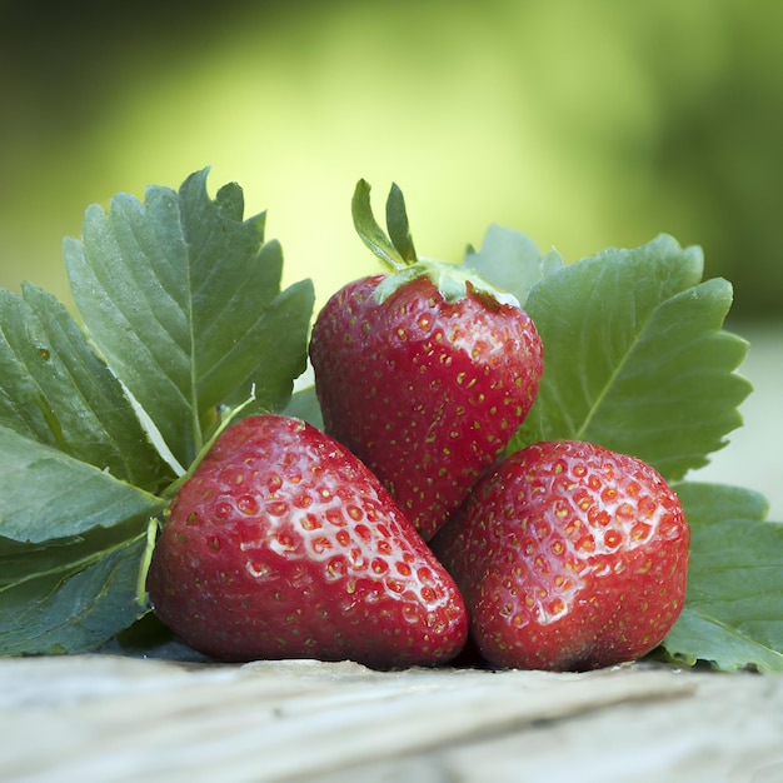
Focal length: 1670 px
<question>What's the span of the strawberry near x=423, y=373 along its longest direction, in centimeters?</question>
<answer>4.7 cm.</answer>
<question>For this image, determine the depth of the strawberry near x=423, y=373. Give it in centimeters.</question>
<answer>22.8 cm.</answer>
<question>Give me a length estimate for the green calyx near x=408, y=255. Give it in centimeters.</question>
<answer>2.7 cm.</answer>
